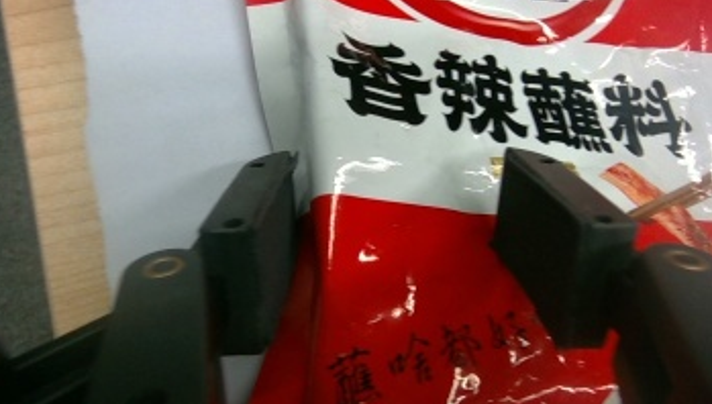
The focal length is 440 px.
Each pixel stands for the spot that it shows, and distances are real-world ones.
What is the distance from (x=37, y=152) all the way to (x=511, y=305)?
115mm

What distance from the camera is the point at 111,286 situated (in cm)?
10.1

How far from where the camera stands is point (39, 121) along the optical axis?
0.360 feet

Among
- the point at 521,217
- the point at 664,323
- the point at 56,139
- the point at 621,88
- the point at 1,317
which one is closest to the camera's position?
the point at 664,323

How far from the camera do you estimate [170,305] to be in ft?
0.20

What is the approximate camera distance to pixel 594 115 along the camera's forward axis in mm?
128

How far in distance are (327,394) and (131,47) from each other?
9.4 cm

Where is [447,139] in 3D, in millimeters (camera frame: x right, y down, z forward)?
(23, -16, 111)

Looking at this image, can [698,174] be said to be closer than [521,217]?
No

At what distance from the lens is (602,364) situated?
8.6 cm

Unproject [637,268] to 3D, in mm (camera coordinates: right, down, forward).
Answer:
(43, 10, 66)

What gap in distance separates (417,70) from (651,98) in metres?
0.08

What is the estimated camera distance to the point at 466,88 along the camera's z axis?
0.12m

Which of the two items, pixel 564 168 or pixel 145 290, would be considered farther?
pixel 564 168

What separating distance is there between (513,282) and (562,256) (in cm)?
2.4

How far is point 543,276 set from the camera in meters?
0.08

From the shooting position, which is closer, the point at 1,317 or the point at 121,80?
the point at 121,80

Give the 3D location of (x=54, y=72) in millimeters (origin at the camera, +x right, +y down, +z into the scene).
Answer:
(-75, -32, 113)

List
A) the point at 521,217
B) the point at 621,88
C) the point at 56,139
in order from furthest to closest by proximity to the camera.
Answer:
the point at 621,88 > the point at 56,139 > the point at 521,217

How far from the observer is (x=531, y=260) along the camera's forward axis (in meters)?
0.08

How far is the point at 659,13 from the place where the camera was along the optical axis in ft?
0.46

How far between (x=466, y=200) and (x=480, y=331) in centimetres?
3.1

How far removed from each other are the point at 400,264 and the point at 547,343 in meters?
0.04
